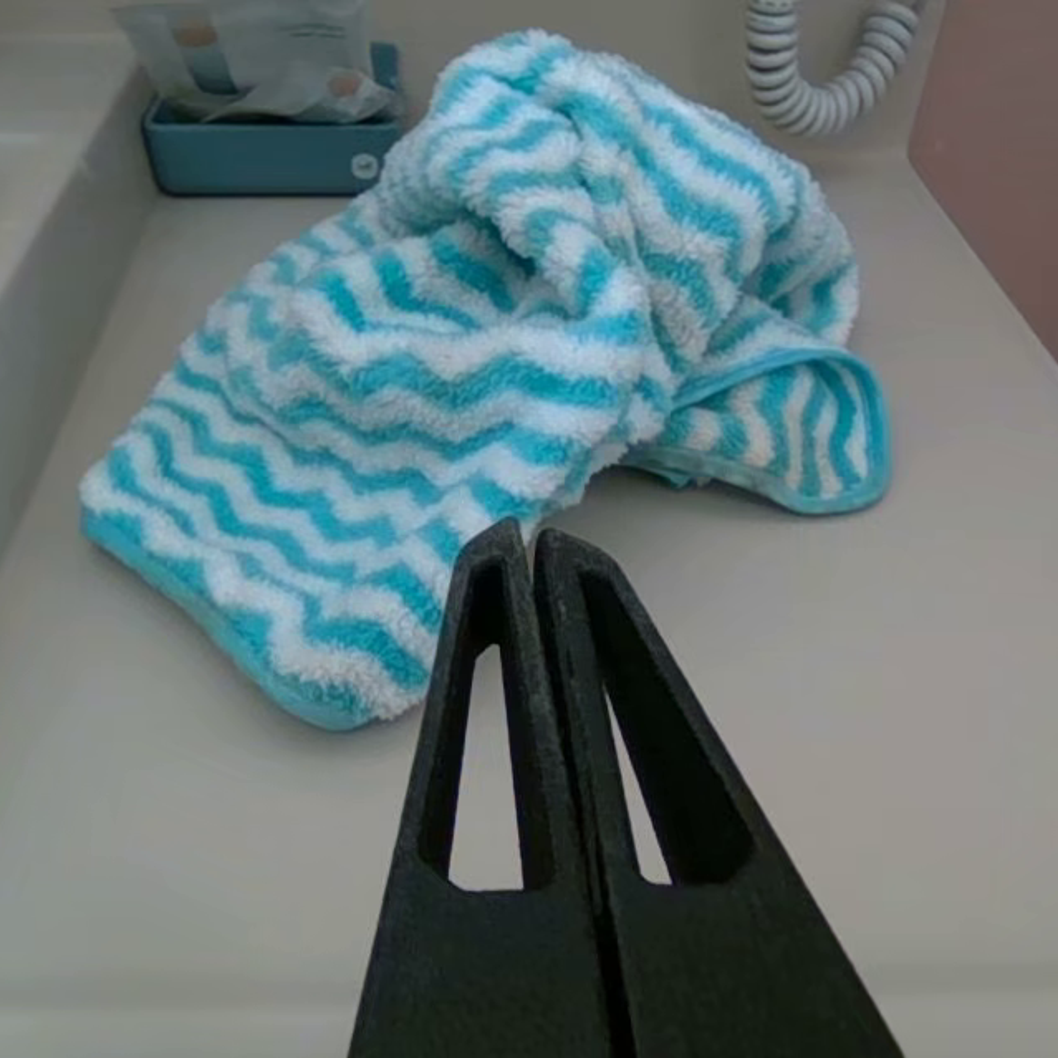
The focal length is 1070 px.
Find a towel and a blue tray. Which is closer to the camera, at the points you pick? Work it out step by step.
Towel: pixel (565, 312), depth ≈ 27.0 cm
Blue tray: pixel (212, 159), depth ≈ 45.2 cm
Depths: 27.0 < 45.2
Answer: towel
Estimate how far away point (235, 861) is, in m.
0.25
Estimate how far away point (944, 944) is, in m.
0.24
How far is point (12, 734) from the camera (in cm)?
28.0
